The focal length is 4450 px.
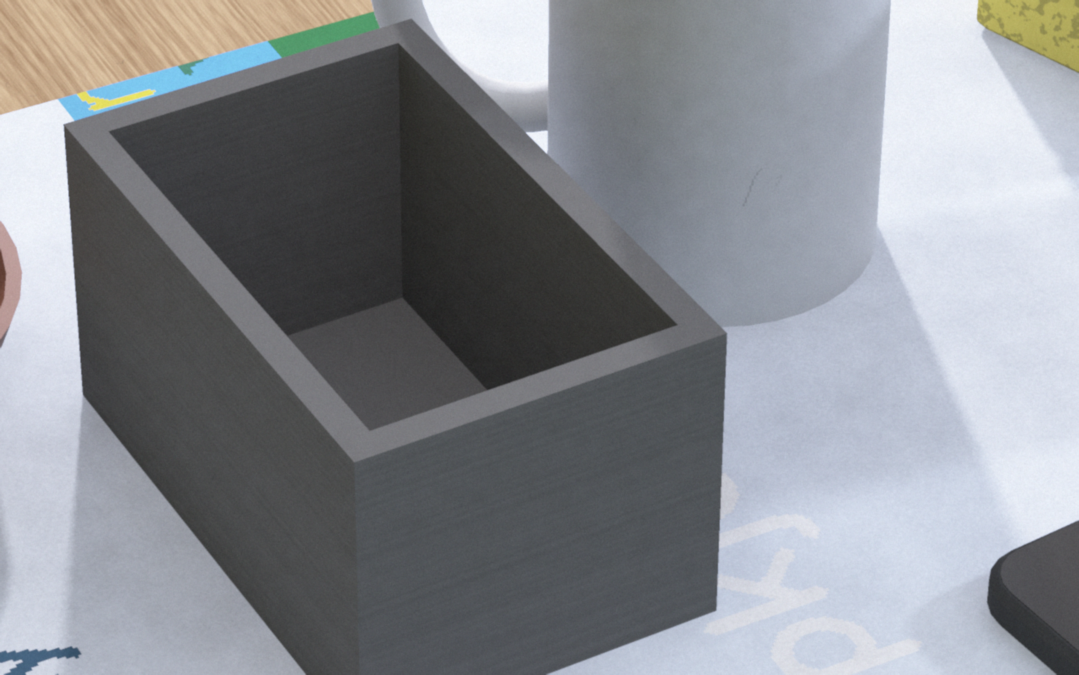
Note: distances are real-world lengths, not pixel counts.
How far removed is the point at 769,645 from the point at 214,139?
0.460ft

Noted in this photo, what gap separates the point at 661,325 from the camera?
77.1cm

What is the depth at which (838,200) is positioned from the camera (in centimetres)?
86.3

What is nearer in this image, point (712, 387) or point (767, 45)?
point (712, 387)

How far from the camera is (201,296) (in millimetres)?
776

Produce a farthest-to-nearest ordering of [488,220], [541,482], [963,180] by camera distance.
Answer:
1. [963,180]
2. [488,220]
3. [541,482]

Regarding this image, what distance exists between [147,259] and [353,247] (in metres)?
0.07

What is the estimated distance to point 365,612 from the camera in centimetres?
75.5

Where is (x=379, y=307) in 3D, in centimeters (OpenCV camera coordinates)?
(-3.1, -0.6, 86.9)

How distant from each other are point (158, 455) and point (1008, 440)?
0.16 m

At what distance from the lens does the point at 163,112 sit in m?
0.82

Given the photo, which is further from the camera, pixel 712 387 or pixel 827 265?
pixel 827 265

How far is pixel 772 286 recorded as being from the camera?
2.840ft

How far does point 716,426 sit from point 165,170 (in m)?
0.12

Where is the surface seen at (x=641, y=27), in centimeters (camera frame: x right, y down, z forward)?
(1.9, -5.8, 83.2)

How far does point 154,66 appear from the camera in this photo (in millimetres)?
2622

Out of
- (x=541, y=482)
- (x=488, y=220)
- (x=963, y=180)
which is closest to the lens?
(x=541, y=482)

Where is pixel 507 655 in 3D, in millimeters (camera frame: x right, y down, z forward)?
(-6, 56, 779)

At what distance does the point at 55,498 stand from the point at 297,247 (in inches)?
2.70

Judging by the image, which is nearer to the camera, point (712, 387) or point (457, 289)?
point (712, 387)

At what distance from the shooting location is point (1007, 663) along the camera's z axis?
0.79m

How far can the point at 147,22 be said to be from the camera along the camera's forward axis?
2.66m

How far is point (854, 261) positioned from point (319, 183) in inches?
4.33
